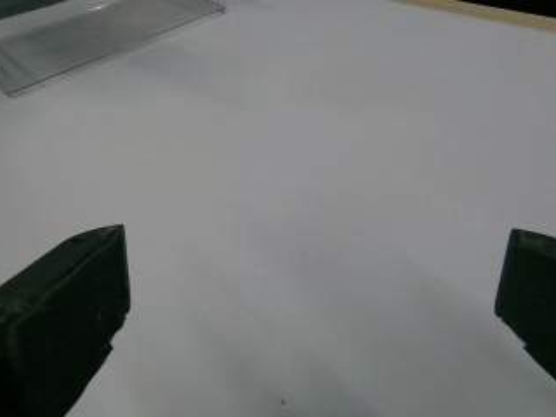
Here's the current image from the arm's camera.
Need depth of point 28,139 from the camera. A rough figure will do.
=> Approximately 284 mm
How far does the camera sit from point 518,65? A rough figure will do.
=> Approximately 305 mm
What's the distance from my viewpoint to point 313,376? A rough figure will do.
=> Approximately 148 mm
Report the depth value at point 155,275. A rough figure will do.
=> Approximately 188 mm
